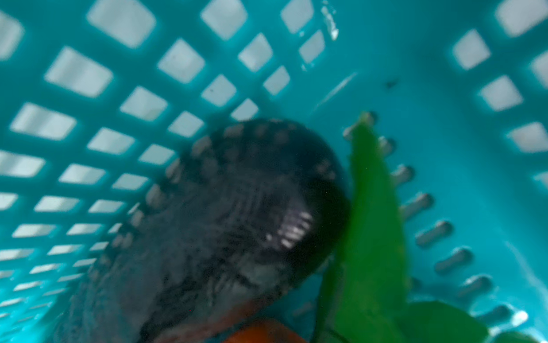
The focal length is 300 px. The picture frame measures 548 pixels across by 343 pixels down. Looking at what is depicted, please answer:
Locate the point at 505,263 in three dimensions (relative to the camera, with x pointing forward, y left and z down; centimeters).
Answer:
(8.9, -6.4, 2.5)

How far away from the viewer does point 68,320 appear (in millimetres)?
89

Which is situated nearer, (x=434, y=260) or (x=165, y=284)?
(x=165, y=284)

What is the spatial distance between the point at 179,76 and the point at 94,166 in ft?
0.088

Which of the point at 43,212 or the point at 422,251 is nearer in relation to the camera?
the point at 43,212

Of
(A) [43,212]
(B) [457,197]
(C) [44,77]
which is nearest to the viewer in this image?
(C) [44,77]

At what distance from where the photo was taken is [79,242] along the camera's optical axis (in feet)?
0.274

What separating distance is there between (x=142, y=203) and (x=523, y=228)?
0.340ft

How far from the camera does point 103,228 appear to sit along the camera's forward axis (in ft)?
0.281

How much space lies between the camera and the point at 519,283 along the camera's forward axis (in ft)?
0.292

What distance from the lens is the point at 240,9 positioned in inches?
2.20

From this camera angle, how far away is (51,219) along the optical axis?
0.220 feet

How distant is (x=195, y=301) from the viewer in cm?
6.3

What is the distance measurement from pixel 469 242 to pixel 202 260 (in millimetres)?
77

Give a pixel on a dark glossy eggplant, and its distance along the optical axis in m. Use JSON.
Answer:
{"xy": [197, 244], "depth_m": 0.062}

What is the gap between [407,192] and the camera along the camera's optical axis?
0.093 metres

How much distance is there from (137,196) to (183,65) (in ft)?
0.137

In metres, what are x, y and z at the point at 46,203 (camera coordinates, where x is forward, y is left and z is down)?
(0.062, 0.051, 0.007)
